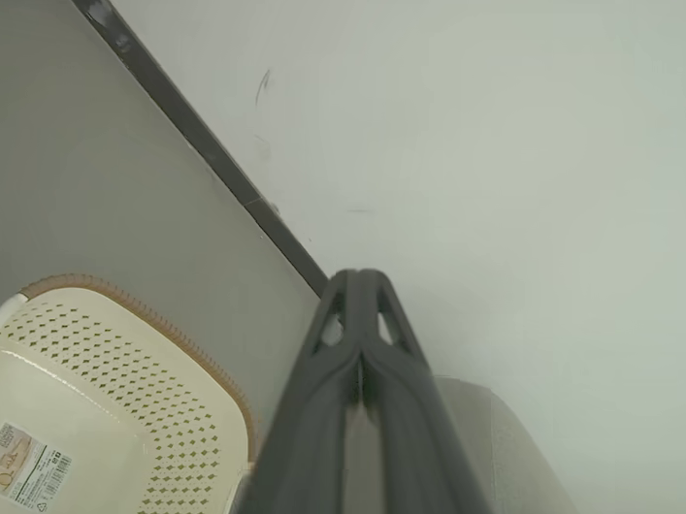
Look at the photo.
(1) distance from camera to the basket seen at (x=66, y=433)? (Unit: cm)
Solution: 53.1 cm
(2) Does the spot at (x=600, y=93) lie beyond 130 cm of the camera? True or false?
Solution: False
